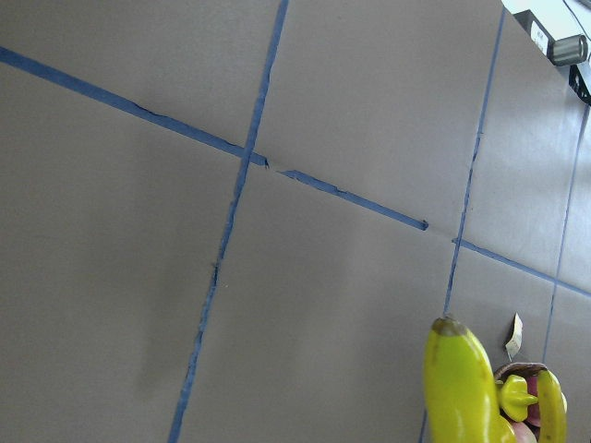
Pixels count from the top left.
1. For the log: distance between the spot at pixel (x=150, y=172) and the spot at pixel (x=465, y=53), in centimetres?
~51.4 cm
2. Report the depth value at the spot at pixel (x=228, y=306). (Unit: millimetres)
~409 mm
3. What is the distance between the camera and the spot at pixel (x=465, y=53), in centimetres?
~63.9 cm
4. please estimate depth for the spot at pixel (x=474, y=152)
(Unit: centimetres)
~67.2 cm
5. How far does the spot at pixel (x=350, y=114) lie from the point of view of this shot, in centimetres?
~49.8 cm
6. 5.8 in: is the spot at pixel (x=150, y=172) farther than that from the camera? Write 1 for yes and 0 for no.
1
